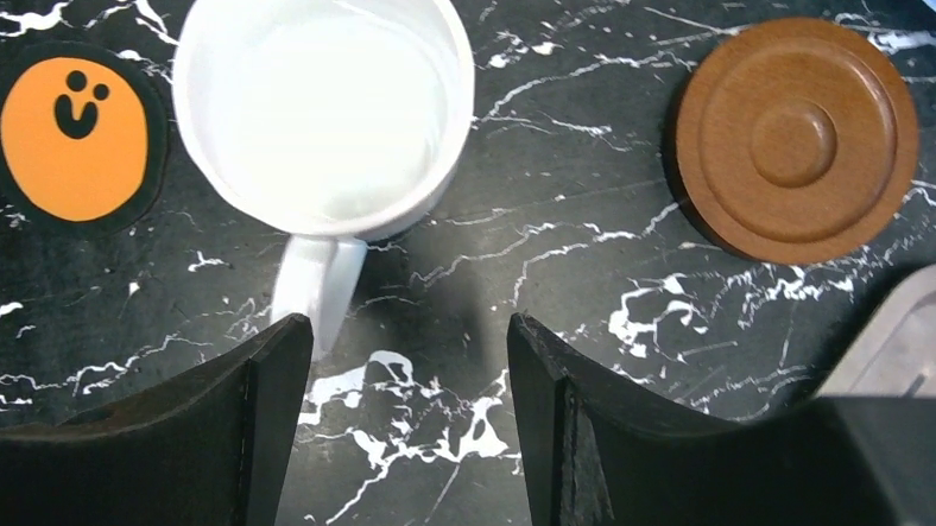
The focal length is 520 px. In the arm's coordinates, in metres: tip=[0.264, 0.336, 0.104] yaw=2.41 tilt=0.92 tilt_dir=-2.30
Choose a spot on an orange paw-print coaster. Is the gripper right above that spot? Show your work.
Orange paw-print coaster: at (77, 115)
Where the gripper would land: (413, 312)
Offset right in the picture ≈ -0.153 m
Offset up in the picture ≈ 0.090 m
Picture right, in the arm's axes = (cos(yaw), sin(yaw)) = (cos(2.41), sin(2.41)) = (-0.744, 0.668)
Picture up, in the arm's axes = (-sin(yaw), cos(yaw)) = (-0.668, -0.744)
Move = offset right * picture right + offset up * picture up = -0.153 * (-0.744, 0.668) + 0.090 * (-0.668, -0.744) = (0.054, -0.169) m
New position = tip + move = (0.264, 0.336) + (0.054, -0.169) = (0.318, 0.167) m
Length of the move = sqrt(0.054^2 + (-0.169)^2) = 0.177 m
Lined up (within 0.02 m)? 0.177 >= 0.02, so no
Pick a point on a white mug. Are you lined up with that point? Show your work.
White mug: at (276, 42)
Where the gripper would land: (413, 312)
Offset right in the picture ≈ -0.041 m
Offset up in the picture ≈ 0.086 m
Picture right, in the arm's axes = (cos(yaw), sin(yaw)) = (cos(2.41), sin(2.41)) = (-0.744, 0.668)
Picture up, in the arm's axes = (-sin(yaw), cos(yaw)) = (-0.668, -0.744)
Move = offset right * picture right + offset up * picture up = -0.041 * (-0.744, 0.668) + 0.086 * (-0.668, -0.744) = (-0.027, -0.091) m
New position = tip + move = (0.264, 0.336) + (-0.027, -0.091) = (0.237, 0.245) m
Length of the move = sqrt((-0.027)^2 + (-0.091)^2) = 0.095 m
Lined up (within 0.02 m)? 0.095 >= 0.02, so no
